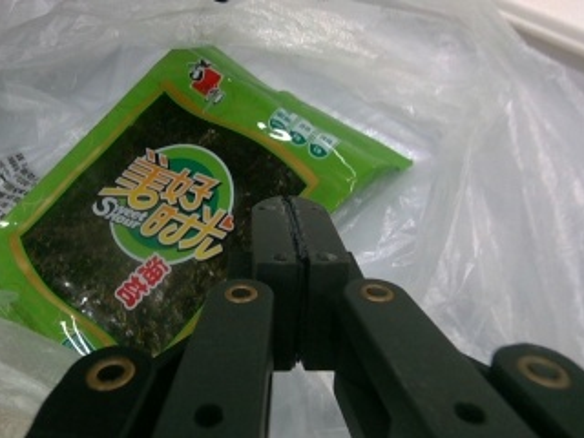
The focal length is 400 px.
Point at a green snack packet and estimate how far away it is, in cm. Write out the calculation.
Pixel: (115, 239)
Edges: (9, 319), (298, 102)
Apparent size = sqrt((298 - 9)^2 + (319 - 102)^2) = 361 px
Physical size: about 13.9 cm
Depth = focal length * physical size / apparent size = 400 * 13.9 / 361 = 15.4 cm
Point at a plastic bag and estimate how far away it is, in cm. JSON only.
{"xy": [506, 230], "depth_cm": 14.4}
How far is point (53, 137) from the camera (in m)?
0.20
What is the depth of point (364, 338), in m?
0.06
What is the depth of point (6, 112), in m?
0.20
